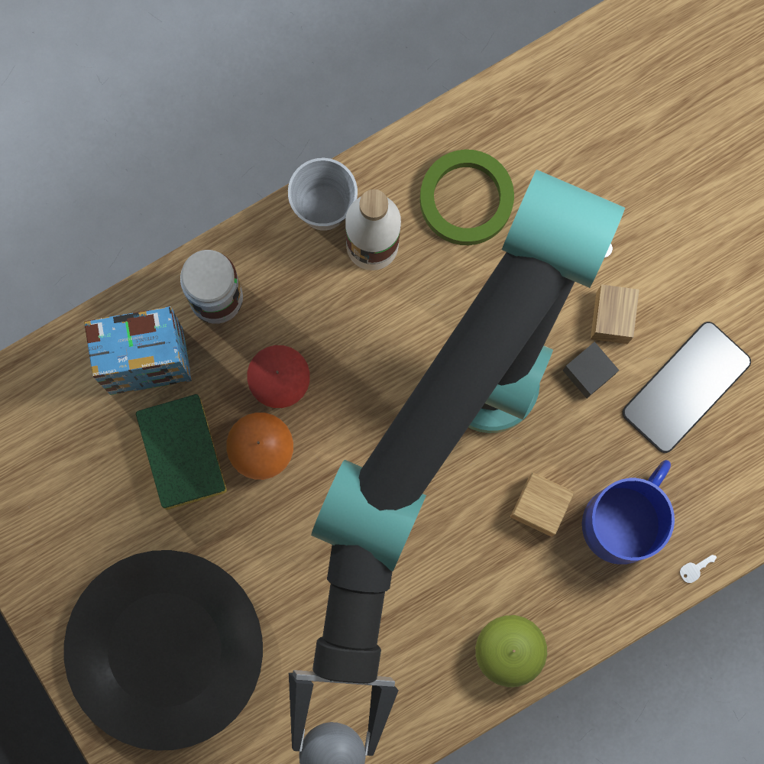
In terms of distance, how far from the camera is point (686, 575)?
8.065ft

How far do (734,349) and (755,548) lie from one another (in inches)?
8.93

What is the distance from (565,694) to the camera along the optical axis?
335.6cm

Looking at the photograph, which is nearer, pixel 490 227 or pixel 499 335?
pixel 499 335

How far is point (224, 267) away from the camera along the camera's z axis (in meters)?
2.344

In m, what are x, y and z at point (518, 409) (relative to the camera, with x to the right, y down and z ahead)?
(0.143, 0.028, 2.294)

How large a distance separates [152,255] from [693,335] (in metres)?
1.197

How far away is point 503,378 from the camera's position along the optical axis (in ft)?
7.437

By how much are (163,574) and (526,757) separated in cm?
107.7

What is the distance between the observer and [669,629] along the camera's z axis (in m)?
3.370

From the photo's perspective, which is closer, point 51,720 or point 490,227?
point 490,227

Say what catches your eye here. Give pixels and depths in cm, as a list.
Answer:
- block [590, 370]: 244.3 cm
- box [137, 351]: 231.5 cm

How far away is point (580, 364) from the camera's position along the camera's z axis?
8.017ft

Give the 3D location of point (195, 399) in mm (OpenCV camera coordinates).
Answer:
(-209, 19, 2440)

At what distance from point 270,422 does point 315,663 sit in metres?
0.343

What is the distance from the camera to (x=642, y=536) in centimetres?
245.9

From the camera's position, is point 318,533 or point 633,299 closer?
point 318,533

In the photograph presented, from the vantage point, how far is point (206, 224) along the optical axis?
3.440 meters
